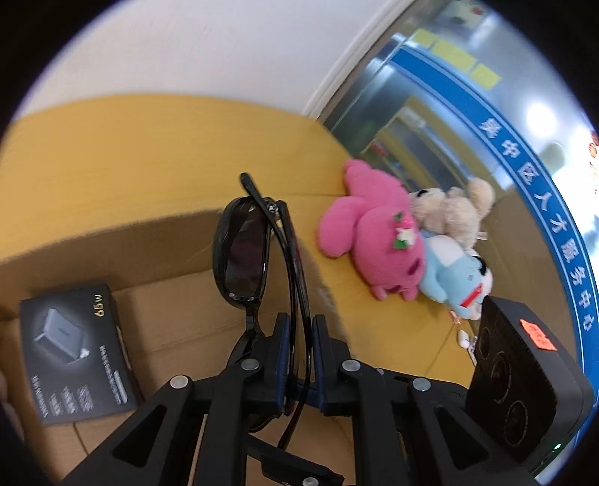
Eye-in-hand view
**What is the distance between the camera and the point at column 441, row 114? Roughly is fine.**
18 inches

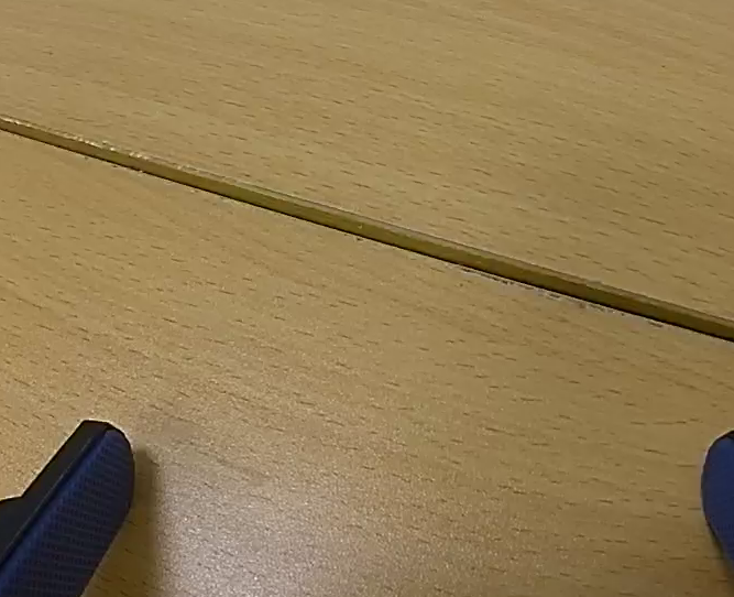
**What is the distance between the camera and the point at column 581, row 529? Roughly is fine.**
4 inches

